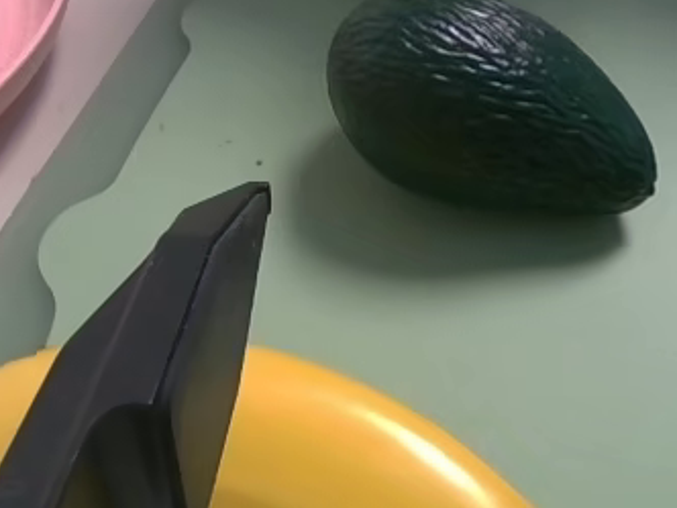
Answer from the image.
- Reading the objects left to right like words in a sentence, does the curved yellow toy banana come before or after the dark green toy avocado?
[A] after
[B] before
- B
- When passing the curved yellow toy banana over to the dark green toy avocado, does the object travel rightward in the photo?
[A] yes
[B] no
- A
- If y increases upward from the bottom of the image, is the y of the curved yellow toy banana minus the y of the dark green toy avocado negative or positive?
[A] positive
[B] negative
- B
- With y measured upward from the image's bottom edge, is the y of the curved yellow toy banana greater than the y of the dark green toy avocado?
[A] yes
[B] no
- B
